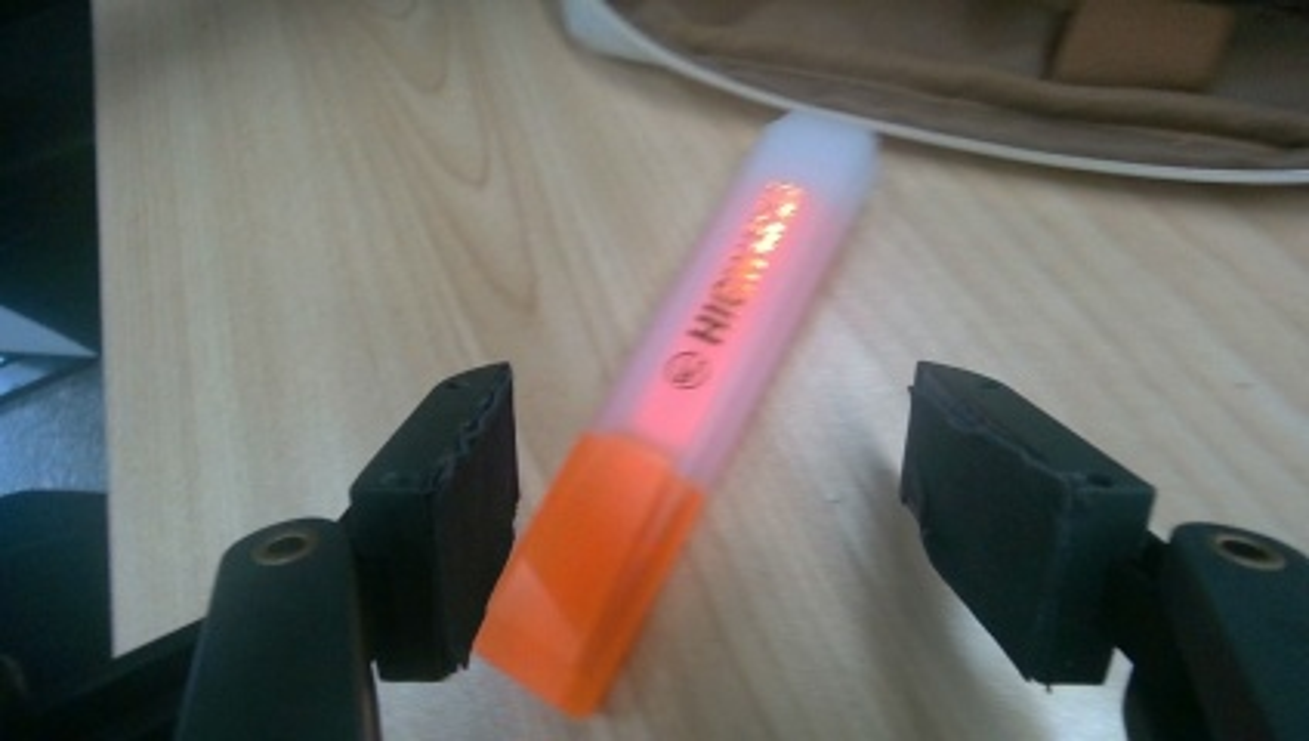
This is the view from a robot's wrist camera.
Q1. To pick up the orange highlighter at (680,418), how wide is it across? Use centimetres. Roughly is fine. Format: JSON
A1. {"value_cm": 2}

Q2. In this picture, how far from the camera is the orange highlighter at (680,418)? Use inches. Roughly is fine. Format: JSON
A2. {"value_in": 4}

